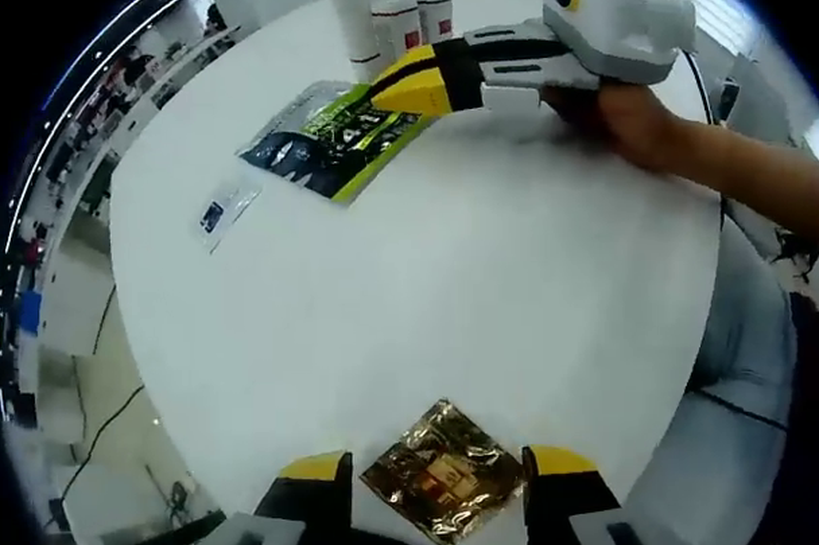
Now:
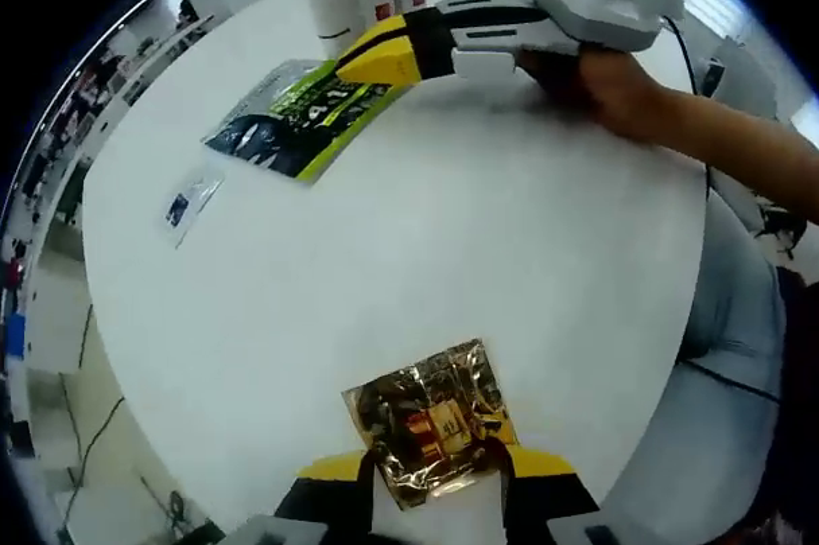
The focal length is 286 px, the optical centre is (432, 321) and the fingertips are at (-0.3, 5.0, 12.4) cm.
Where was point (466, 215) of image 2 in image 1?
[492, 245]
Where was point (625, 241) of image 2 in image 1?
[640, 271]
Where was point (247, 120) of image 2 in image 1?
[281, 137]
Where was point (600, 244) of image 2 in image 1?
[616, 274]
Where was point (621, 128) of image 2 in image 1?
[640, 159]
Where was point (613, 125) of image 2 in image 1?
[631, 156]
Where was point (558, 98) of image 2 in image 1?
[580, 130]
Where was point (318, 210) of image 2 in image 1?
[351, 231]
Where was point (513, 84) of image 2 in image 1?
[538, 116]
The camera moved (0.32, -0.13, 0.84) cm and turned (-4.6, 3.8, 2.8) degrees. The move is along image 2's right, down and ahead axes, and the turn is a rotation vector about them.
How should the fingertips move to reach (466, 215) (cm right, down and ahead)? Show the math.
Match in image 1: (492, 245)
Lens distortion: small
With the camera's turn undone = (492, 245) rotated by (4.6, -3.8, -2.8) degrees = (469, 218)
Parallax in x = 469 − 466 = 3 px, too small to triangulate
Depth ≈ 13.4 cm
Right of the camera ≈ 1.7 cm
Down from the camera ≈ -5.2 cm
Offset = (right, down, depth) − fingertips = (1.7, -5.2, 13.4) − (-0.3, 5.0, 12.4) = (2.0, -10.2, 1.0) cm
Between the fingers? no
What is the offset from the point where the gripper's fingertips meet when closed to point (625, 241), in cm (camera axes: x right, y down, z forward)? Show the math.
Match in image 1: (640, 271)
Lens distortion: too large to triangulate
Depth ≈ 13.2 cm
Right of the camera ≈ 11.1 cm
Down from the camera ≈ -4.6 cm
Offset = (right, down, depth) − fingertips = (11.1, -4.6, 13.2) − (-0.3, 5.0, 12.4) = (11.4, -9.6, 0.8) cm
Between the fingers? no
